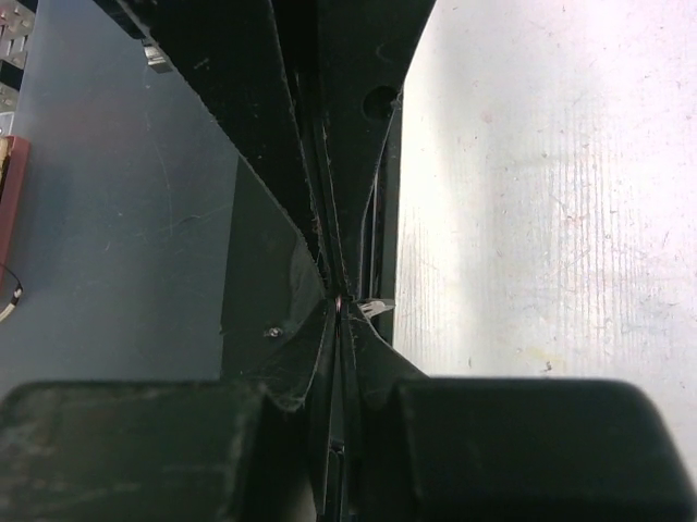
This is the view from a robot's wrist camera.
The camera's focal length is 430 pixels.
How far back from the lens is the point at (500, 209) in cm?
Approximately 31.1 cm.

How far is the point at (29, 260) from me, looking through this camera in cm?
Maybe 50.0 cm.

whats closer to the camera the point at (379, 237) or the point at (321, 45)
The nearer one is the point at (321, 45).

